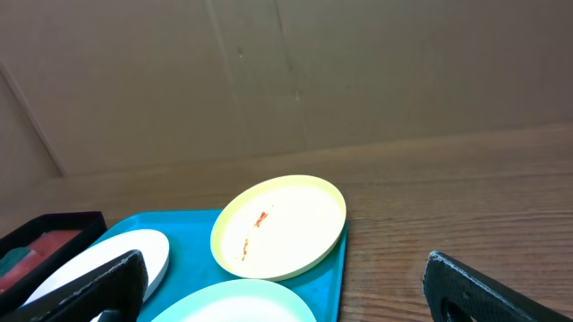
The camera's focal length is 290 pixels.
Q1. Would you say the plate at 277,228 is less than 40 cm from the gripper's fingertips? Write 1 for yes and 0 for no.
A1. 1

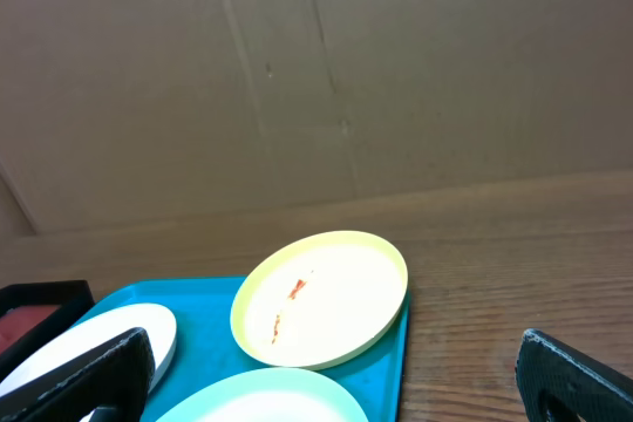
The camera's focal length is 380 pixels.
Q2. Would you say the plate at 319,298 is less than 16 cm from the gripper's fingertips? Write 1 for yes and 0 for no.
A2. 0

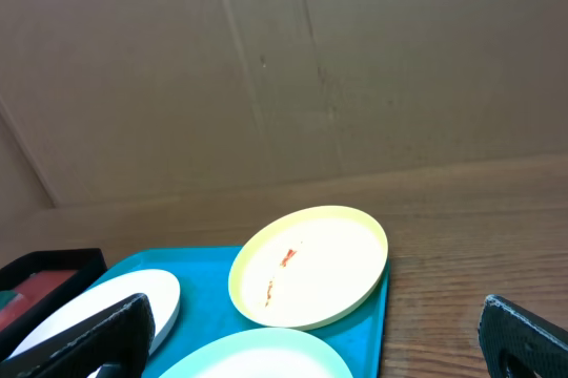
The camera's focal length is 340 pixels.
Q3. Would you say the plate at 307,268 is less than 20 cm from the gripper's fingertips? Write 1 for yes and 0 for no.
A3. 0

